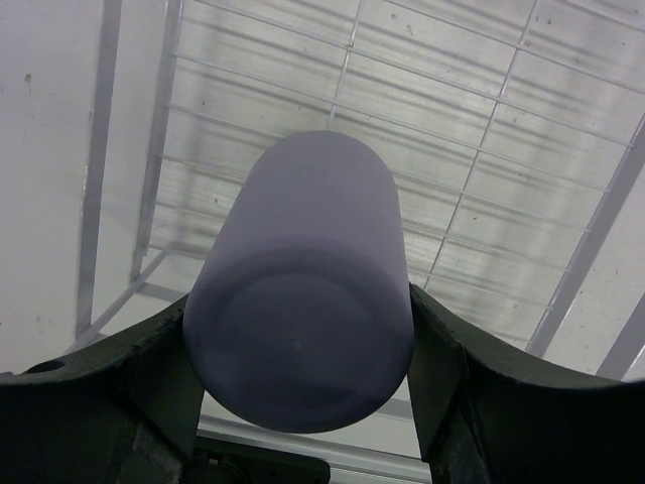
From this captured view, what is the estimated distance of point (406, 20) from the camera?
0.769 feet

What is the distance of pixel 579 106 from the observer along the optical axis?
255mm

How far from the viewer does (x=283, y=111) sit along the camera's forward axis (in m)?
0.248

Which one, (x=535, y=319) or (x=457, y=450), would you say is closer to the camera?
(x=457, y=450)

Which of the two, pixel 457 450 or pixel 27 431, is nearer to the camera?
pixel 27 431

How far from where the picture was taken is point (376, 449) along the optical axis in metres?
0.344

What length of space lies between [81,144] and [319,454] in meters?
0.302

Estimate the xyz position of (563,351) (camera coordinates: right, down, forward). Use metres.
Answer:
(0.192, 0.087, 0.318)

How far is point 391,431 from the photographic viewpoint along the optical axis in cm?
33.8

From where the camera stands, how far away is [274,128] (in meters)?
0.251

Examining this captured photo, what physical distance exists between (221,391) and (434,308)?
6.8cm

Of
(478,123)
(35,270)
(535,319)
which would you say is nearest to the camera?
(478,123)

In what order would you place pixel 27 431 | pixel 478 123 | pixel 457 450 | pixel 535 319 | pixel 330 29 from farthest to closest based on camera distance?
pixel 535 319
pixel 478 123
pixel 330 29
pixel 457 450
pixel 27 431

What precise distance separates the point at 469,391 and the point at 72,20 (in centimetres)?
28.2

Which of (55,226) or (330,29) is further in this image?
(55,226)

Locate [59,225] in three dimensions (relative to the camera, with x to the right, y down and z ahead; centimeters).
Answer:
(-18.5, -1.4, 26.8)

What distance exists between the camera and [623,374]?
0.202 m

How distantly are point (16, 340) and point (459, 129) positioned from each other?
14.10 inches

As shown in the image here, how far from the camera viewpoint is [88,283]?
17.5 cm

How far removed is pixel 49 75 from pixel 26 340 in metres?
0.196

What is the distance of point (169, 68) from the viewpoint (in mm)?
237

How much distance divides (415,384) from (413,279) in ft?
0.573

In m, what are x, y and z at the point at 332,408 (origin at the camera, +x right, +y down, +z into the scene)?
(0.001, 0.049, 0.117)
